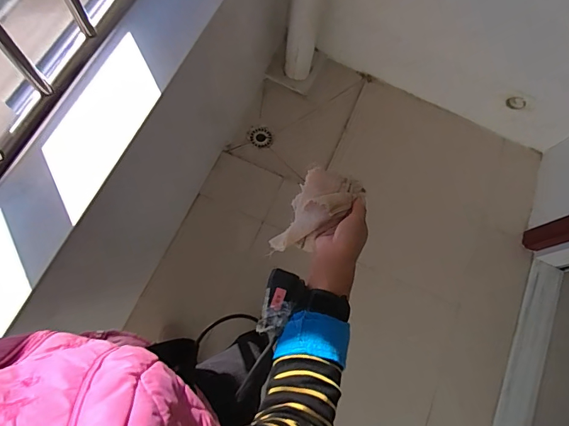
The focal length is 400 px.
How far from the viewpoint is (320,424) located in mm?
372

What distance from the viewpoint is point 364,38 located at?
4.668ft

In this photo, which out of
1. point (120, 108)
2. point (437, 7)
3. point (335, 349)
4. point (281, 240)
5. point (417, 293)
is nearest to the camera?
point (335, 349)

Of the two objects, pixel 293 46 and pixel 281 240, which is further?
pixel 293 46

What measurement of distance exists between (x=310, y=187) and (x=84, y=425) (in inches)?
15.36

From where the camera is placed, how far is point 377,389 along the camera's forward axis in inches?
65.83

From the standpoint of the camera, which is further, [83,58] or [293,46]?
[293,46]

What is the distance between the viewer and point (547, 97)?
1378mm

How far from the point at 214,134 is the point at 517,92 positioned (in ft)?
3.703

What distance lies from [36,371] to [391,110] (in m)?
1.579

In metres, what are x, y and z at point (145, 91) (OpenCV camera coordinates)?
(-0.478, -0.423, 1.437)

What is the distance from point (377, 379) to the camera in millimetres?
1699

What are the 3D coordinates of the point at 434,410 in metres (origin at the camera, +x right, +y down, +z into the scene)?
(0.583, 0.767, 1.520)

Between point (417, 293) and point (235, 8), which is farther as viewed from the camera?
point (417, 293)

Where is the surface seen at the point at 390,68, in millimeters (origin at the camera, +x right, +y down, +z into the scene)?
(401, -544, 1488)

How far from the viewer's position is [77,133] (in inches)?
52.78

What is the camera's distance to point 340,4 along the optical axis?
1339mm

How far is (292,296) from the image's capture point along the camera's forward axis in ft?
1.498

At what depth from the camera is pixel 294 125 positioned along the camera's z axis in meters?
1.653

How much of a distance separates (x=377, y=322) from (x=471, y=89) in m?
1.073

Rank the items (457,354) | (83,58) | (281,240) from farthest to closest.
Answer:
(457,354)
(83,58)
(281,240)

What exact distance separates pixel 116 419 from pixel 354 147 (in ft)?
5.182

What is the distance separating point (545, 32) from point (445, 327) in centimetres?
117.7
